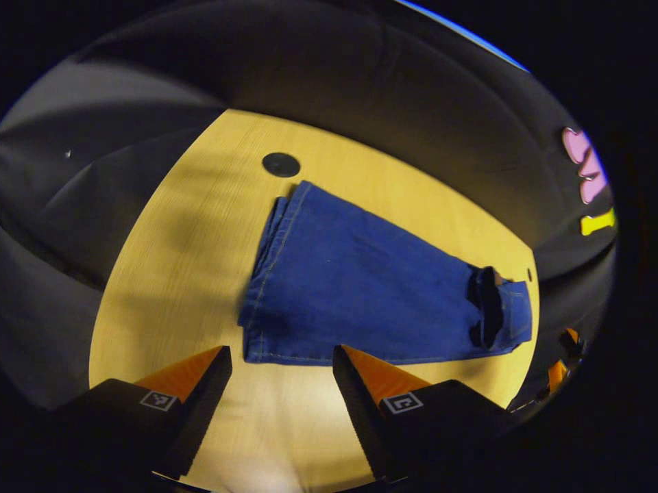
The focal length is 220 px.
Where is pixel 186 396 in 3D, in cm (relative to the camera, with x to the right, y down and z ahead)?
(-5.8, 7.6, 6.0)

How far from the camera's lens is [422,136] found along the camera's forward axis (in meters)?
0.308

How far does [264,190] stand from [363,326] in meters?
0.226

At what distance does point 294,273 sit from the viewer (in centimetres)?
23.1

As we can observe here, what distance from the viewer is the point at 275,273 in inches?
8.75

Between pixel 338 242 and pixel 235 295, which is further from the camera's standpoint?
pixel 338 242

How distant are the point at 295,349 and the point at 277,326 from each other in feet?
0.107

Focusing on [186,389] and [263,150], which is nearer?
[186,389]

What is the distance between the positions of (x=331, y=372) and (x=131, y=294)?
233 mm

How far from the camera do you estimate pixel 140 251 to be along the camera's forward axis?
177mm

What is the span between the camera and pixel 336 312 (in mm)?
229

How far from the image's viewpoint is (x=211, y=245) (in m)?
0.216

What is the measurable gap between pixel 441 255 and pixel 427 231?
0.053 meters

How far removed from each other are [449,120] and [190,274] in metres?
0.416

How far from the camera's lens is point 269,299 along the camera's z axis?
0.208 meters

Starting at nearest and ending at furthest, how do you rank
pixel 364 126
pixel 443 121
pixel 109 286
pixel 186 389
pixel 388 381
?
pixel 186 389 < pixel 388 381 < pixel 109 286 < pixel 443 121 < pixel 364 126

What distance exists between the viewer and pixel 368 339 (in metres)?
0.229

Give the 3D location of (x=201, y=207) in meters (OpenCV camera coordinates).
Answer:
(-0.149, -0.055, 0.230)

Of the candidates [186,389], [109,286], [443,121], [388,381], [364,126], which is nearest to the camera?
[186,389]

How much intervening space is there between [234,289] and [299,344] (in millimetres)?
92

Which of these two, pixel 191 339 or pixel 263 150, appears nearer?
pixel 191 339

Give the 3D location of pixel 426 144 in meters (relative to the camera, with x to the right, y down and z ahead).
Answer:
(0.183, -0.203, 0.329)

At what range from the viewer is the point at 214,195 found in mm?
242
